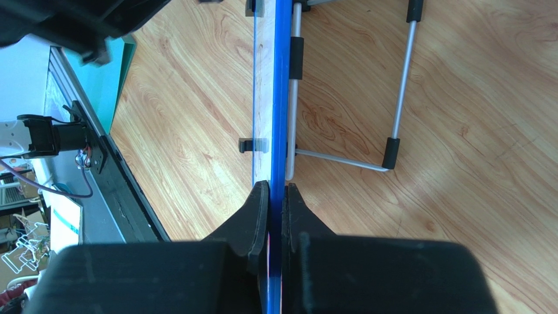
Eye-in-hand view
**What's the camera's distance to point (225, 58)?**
14.3 inches.

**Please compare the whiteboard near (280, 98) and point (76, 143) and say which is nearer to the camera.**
The whiteboard near (280, 98).

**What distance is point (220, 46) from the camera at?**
14.4 inches.

